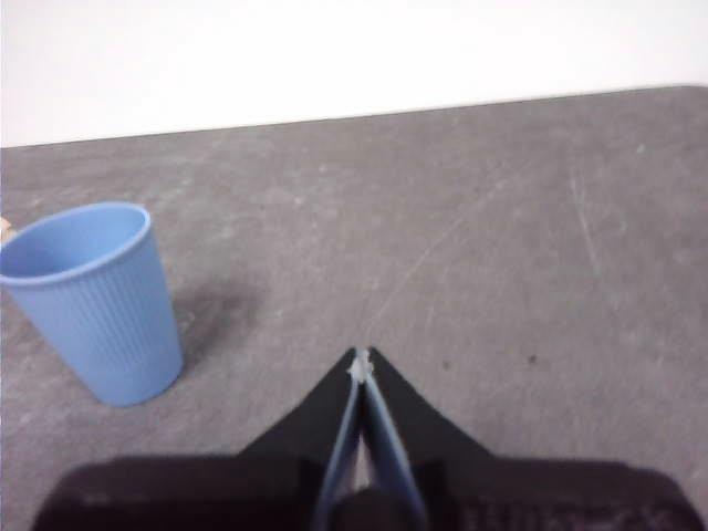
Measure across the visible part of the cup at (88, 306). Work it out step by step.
Physical size ≈ 12.0 cm
Endpoints: (65, 212), (114, 404)
Apparent size = √((114 − 65)² + (404 − 212)²) = 198 px
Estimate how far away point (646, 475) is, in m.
0.057
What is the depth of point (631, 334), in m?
0.309
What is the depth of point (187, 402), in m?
0.306
